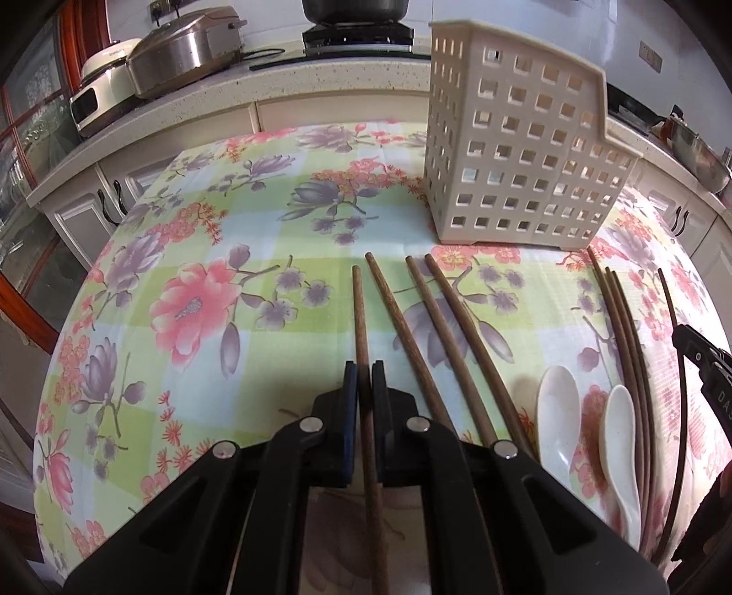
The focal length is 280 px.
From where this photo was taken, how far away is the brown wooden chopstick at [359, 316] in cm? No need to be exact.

16 cm

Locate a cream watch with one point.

No cream watch in view

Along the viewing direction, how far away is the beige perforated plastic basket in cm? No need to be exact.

13 cm

